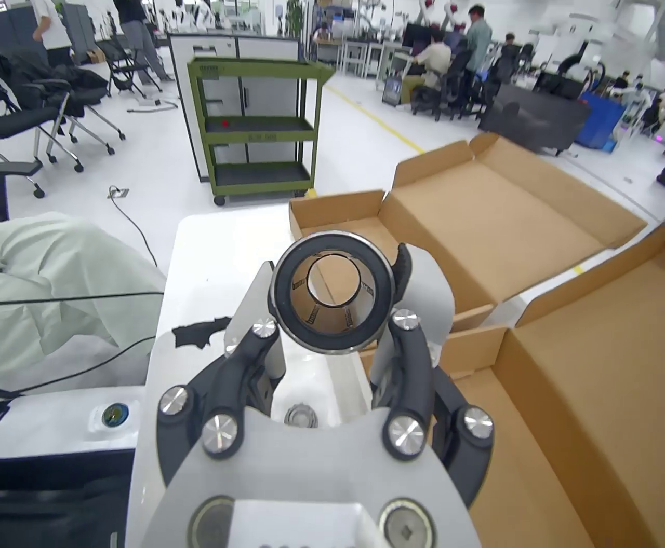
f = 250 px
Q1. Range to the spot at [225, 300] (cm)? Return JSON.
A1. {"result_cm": 39.5}

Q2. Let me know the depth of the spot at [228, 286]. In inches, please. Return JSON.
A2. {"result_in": 16.3}

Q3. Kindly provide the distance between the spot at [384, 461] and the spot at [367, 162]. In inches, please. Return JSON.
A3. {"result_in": 90.9}

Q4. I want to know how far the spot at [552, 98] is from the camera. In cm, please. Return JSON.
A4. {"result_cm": 216.4}

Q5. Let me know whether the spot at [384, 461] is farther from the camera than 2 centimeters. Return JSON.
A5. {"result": true}

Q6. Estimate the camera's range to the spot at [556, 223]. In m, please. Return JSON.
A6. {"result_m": 0.376}

